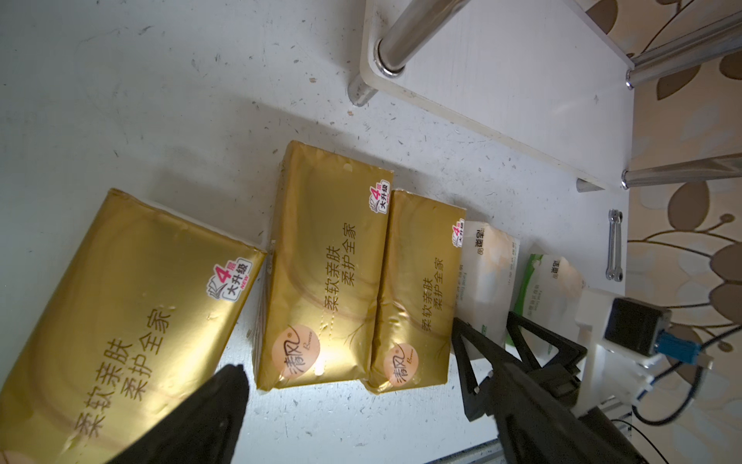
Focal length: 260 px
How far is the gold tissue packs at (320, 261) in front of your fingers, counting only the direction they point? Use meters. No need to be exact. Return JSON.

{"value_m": 0.09}

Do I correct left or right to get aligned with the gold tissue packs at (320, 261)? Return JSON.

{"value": "left"}

